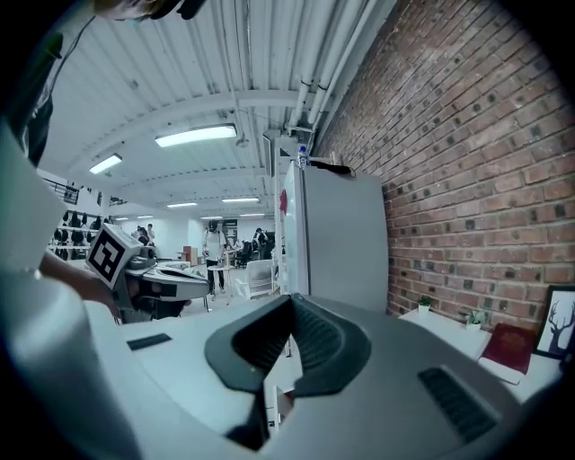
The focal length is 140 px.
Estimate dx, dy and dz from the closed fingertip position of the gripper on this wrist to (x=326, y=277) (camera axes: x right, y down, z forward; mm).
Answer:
(173, 165, 506)

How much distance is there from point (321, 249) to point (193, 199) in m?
4.733

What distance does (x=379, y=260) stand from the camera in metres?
0.674

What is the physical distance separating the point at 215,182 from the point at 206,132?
7.325ft

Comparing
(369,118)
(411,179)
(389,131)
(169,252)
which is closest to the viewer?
(411,179)

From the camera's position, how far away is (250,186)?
146.84 inches

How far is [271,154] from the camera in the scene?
2.104 m

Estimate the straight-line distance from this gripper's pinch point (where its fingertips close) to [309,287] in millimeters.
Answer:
539

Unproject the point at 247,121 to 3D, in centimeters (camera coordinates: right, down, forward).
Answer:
(-64.6, -161.7, 165.9)

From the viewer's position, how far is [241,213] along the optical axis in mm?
3948

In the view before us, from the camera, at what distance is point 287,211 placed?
0.783 metres

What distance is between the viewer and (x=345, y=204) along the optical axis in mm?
660

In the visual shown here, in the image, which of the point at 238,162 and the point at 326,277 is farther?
the point at 238,162

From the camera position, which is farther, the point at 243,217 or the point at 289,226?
the point at 243,217

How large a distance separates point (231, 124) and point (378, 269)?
203.6 cm

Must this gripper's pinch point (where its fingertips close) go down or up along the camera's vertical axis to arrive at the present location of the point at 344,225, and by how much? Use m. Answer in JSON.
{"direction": "up", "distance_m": 0.077}

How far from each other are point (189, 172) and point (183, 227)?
1855 millimetres

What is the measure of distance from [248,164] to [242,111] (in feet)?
4.892

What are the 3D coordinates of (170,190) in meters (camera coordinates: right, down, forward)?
(-3.734, -1.233, 3.325)

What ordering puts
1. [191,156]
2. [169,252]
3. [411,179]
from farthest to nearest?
[169,252]
[191,156]
[411,179]

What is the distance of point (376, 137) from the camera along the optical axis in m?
0.739

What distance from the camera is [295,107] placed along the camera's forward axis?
1286 millimetres

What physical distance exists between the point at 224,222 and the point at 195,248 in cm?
134.1

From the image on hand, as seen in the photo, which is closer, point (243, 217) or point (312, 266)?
point (312, 266)

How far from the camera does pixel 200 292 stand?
176mm

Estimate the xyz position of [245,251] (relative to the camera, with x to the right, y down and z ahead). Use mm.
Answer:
(-1229, 553, 3576)

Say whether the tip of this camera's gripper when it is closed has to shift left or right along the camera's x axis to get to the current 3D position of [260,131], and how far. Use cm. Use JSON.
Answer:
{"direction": "left", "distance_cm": 48.4}
